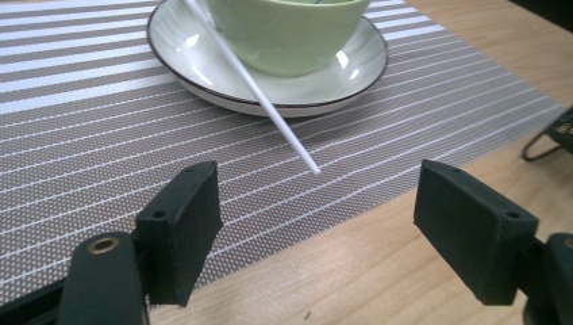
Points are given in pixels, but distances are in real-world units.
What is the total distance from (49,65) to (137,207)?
0.489ft

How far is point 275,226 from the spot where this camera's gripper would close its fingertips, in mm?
54

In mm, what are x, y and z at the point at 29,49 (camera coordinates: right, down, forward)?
(-198, -87, 223)

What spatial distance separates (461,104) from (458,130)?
36 millimetres

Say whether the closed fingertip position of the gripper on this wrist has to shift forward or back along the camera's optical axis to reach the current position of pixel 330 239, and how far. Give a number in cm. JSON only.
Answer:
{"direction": "forward", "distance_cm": 4.3}

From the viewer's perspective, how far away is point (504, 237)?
0.223 ft

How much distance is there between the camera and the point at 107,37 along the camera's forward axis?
245 mm

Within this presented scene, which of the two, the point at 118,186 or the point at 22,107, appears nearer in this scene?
the point at 118,186

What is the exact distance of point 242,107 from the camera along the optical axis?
0.573 ft

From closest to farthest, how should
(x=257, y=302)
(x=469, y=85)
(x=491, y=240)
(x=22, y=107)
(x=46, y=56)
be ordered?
1. (x=491, y=240)
2. (x=257, y=302)
3. (x=22, y=107)
4. (x=46, y=56)
5. (x=469, y=85)

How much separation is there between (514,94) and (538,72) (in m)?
0.064

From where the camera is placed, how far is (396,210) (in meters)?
0.173

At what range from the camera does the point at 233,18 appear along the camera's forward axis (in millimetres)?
177

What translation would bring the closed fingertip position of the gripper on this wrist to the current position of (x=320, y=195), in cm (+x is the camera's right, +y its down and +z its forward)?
(1.0, 1.2, 5.9)

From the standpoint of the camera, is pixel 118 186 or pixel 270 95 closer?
pixel 118 186

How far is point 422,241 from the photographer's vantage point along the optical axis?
0.162 m

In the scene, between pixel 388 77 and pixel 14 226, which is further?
pixel 388 77

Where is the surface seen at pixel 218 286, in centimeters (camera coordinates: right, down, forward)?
(-3.2, 5.7, 13.6)

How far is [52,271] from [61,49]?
0.183m

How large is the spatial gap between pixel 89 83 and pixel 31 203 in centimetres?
9.8

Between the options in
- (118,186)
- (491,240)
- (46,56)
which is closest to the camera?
(491,240)

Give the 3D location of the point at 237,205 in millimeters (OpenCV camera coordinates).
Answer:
(-28, 24, 163)

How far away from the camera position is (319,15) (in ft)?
0.545

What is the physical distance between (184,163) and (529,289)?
0.162m

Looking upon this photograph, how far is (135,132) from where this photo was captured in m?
0.186

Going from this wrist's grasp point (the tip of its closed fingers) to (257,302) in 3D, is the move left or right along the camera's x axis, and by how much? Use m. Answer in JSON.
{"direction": "left", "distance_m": 0.023}

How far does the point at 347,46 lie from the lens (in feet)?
0.837
